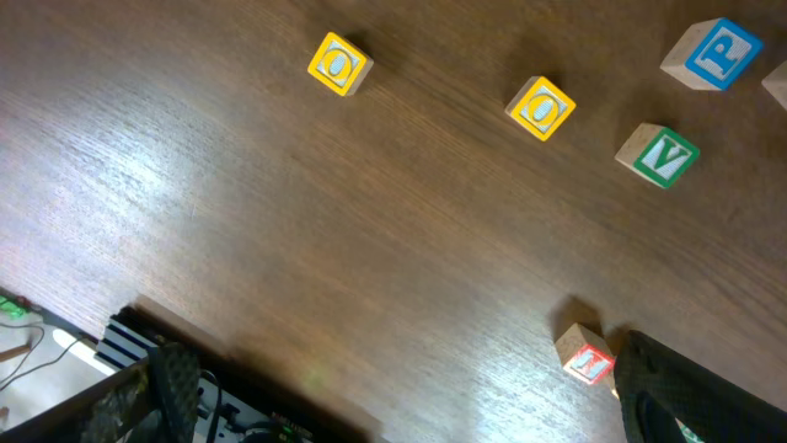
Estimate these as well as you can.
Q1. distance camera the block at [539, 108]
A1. 10.1 in

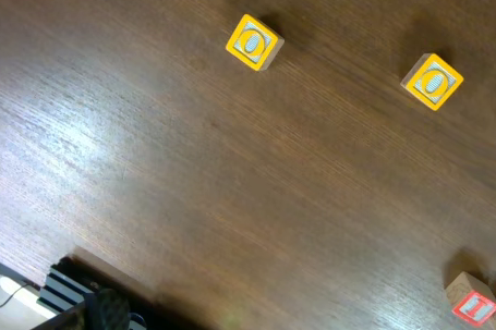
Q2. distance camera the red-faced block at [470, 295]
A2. 12.2 in

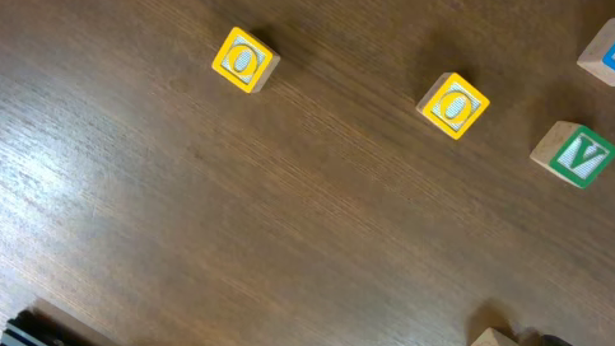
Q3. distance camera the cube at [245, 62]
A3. 10.3 in

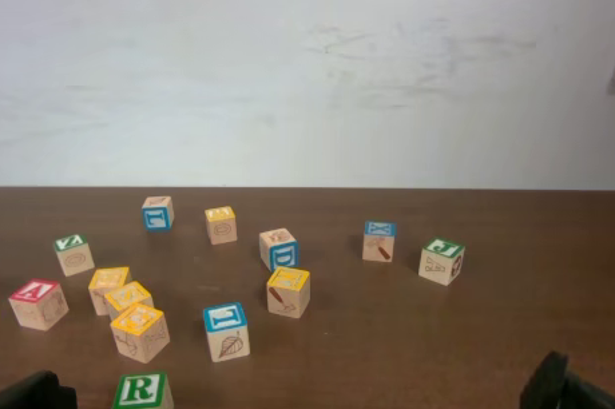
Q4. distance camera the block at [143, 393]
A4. 10.9 in

